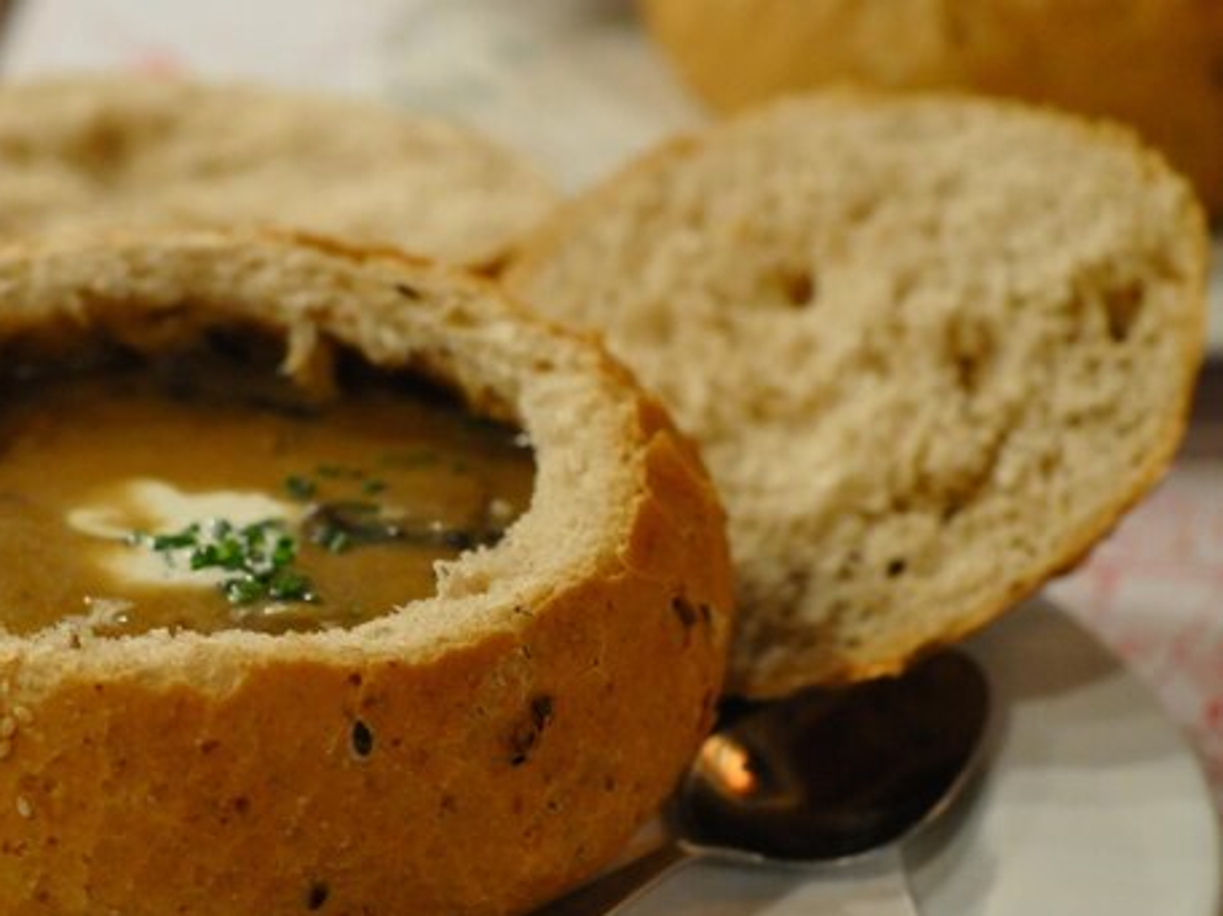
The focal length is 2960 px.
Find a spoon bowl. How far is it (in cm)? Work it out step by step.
Location: (836, 767)
Edge pixels: (670, 828), (988, 711)
Size in pixels = √((988 − 670)² + (828 − 711)²) = 339 px
Actual size ≈ 5.2 cm
Depth = focal length × actual size ÷ size in pixels = 2960 × 5.2 ÷ 339 = 45.4 cm
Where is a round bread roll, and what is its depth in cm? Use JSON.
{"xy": [172, 724], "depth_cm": 38.0}
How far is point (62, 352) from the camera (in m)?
0.461
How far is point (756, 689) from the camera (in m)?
0.462
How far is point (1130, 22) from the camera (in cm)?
61.5
